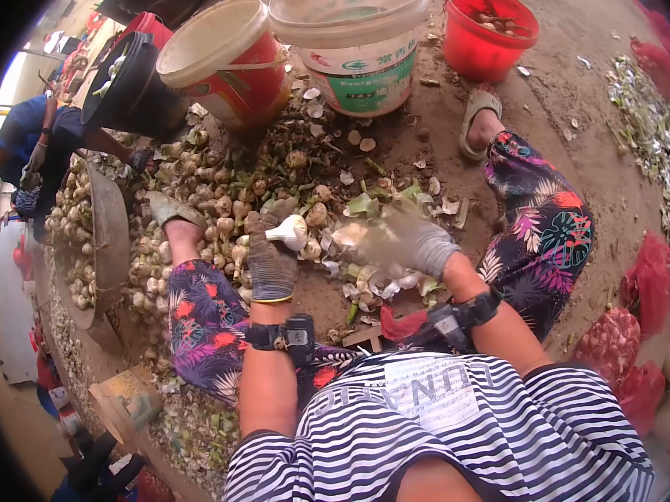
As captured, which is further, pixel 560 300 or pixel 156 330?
pixel 156 330

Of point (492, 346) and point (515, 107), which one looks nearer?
point (492, 346)

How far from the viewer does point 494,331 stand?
0.279 metres

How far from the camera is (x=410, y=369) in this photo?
0.280 meters

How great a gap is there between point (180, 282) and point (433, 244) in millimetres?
543

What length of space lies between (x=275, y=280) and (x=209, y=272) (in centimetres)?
33.4

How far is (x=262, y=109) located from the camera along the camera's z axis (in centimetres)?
63.1

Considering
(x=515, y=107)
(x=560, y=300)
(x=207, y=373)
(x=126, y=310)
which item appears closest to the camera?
(x=560, y=300)

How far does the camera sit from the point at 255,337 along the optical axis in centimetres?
33.0

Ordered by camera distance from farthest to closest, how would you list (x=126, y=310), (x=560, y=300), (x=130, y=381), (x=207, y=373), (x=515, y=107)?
(x=126, y=310) → (x=130, y=381) → (x=515, y=107) → (x=207, y=373) → (x=560, y=300)

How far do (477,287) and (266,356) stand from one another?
297mm

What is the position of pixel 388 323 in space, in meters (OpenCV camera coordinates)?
(0.130, 0.178, 0.610)

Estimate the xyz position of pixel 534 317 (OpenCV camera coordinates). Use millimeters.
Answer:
(278, 93, 274)

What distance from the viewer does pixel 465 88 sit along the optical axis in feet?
1.904

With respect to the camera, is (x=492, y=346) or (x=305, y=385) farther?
(x=305, y=385)

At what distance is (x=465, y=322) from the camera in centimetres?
30.4

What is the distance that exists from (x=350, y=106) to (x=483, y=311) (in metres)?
0.550

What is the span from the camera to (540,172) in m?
0.301

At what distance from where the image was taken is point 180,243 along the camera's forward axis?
606 millimetres

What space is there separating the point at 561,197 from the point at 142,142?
140.9 centimetres

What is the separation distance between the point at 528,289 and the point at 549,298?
0.119 feet

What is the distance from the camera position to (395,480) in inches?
5.01

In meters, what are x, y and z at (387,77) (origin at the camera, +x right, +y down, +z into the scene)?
(0.102, -0.372, 0.451)
